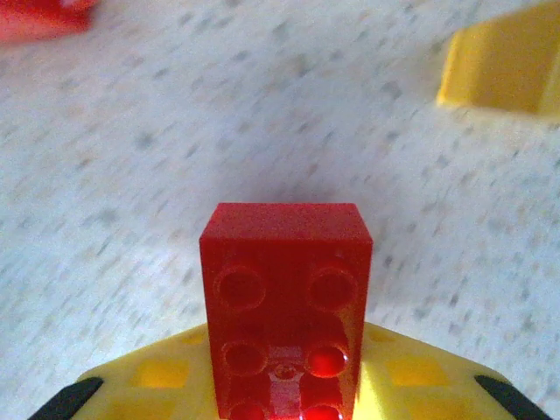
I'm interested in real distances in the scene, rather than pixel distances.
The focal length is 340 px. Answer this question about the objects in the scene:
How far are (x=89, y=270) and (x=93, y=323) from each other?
0.069 feet

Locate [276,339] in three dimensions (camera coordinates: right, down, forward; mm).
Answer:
(-1, 25, 68)

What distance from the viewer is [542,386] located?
109 mm

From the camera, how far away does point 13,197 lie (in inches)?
3.93

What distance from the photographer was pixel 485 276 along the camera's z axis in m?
0.097

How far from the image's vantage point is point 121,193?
0.317ft

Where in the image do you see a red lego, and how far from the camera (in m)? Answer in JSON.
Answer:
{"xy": [284, 289], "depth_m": 0.065}

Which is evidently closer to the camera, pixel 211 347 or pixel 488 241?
pixel 211 347

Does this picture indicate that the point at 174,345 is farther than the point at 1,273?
No

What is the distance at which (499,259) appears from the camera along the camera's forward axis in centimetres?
9.4

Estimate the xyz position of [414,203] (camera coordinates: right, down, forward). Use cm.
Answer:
(3.5, -0.3, 9.1)

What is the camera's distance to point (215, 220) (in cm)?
7.1

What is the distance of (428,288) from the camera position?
100mm

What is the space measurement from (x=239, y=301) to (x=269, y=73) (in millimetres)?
53

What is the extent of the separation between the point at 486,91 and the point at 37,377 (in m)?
0.168

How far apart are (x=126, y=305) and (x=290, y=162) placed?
7.2 centimetres

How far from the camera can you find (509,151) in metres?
0.084
